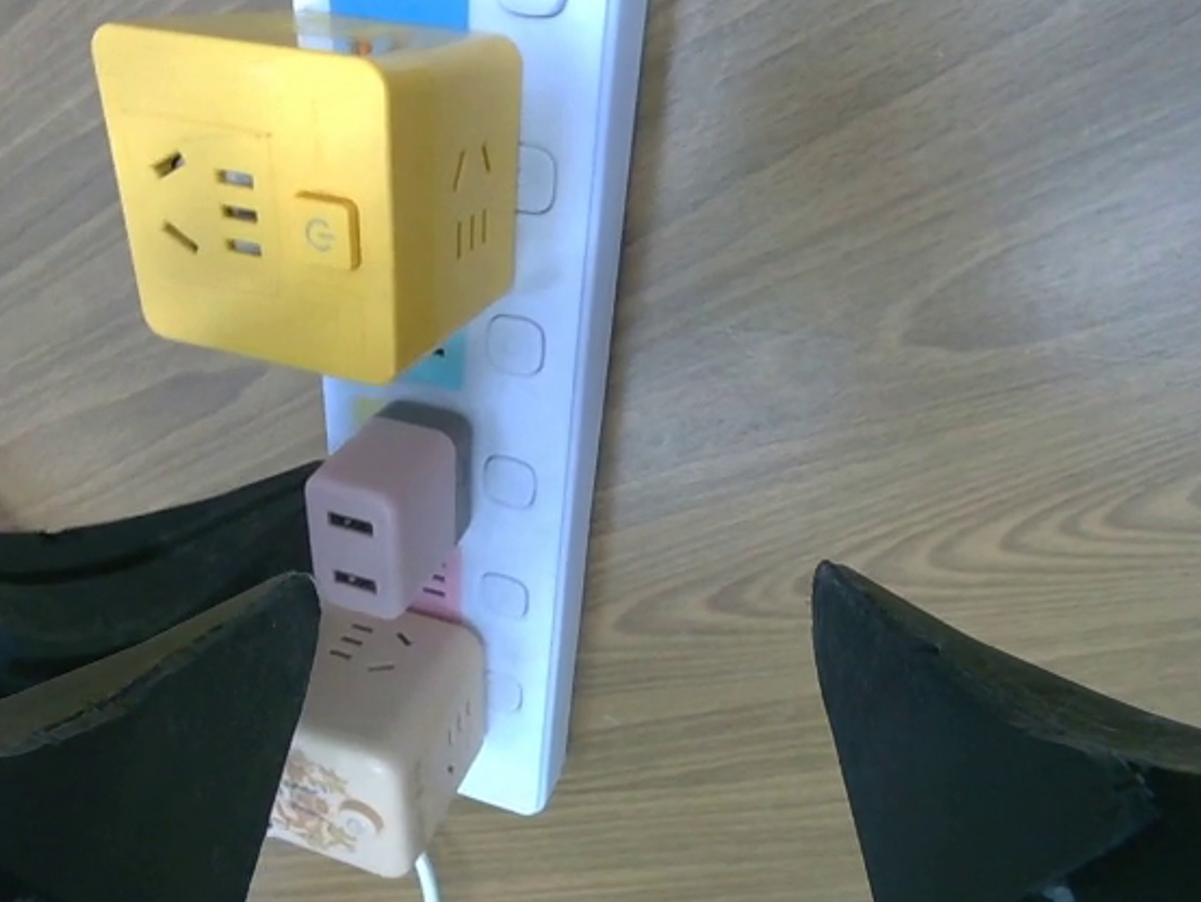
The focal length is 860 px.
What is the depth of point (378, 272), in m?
0.15
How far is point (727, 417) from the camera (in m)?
0.25
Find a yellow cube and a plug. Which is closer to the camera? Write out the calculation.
Yellow cube: pixel (315, 168), depth: about 14.7 cm
Plug: pixel (393, 727), depth: about 23.2 cm
Comparison: 14.7 < 23.2
Answer: yellow cube
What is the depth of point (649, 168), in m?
0.22
